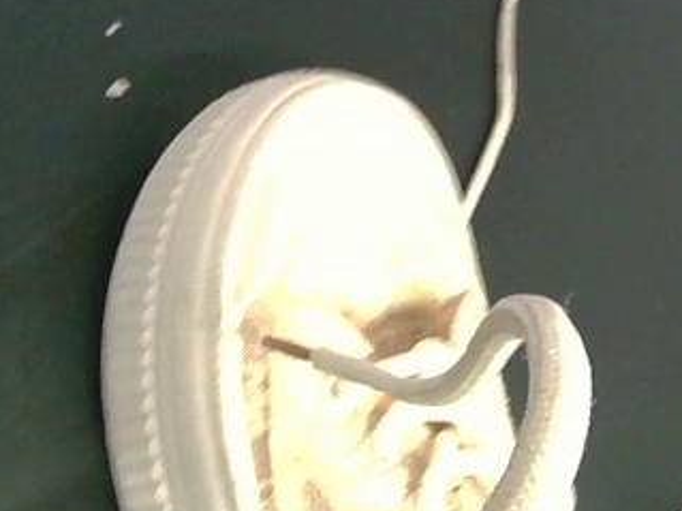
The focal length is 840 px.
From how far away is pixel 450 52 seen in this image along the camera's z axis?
324 mm

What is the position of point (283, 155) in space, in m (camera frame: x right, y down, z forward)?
(-0.013, -0.024, 0.203)

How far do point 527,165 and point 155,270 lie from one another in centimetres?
18.8

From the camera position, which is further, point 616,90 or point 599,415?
point 616,90

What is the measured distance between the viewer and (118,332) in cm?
19.8

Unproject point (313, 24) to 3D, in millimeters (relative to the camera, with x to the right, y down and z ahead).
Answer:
(-8, -76, 282)

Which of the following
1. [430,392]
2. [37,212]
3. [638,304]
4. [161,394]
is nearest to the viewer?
[430,392]

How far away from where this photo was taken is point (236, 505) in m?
0.174

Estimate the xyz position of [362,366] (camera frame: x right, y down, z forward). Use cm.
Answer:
(0.5, 2.4, 18.1)

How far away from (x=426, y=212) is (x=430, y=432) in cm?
6.1

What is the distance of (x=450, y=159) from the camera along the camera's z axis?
1.008 ft

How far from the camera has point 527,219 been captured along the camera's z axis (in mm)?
327

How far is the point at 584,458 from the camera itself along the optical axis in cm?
30.9

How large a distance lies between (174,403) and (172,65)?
107 millimetres

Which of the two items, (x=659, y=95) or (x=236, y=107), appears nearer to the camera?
(x=236, y=107)

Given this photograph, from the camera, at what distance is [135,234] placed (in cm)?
20.6

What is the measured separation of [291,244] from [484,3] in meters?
0.195

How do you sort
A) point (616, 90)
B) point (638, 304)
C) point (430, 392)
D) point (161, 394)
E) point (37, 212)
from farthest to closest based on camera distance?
1. point (616, 90)
2. point (638, 304)
3. point (37, 212)
4. point (161, 394)
5. point (430, 392)

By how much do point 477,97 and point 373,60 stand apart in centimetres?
5.3

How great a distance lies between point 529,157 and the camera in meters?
0.338

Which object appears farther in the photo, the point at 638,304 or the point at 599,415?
the point at 638,304

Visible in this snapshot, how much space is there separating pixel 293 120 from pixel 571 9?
237 millimetres

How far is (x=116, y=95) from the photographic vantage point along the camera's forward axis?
0.231 m
